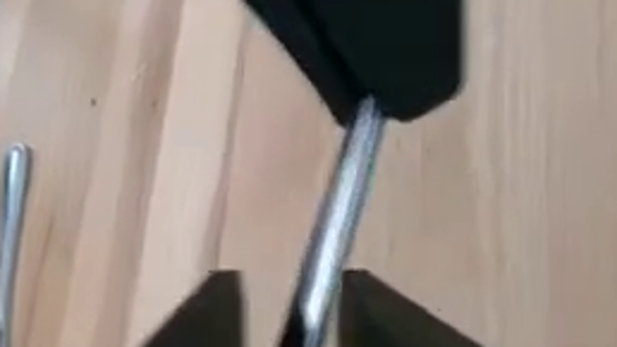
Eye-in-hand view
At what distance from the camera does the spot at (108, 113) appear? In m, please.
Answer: Approximately 0.424 meters.
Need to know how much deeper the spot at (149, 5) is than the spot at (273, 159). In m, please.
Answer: Approximately 0.089 meters.
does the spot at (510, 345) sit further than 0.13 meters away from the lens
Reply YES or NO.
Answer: YES.
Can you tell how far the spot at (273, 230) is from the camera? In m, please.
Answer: Approximately 0.339 meters.
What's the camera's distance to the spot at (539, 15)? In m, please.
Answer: Approximately 0.315 meters.
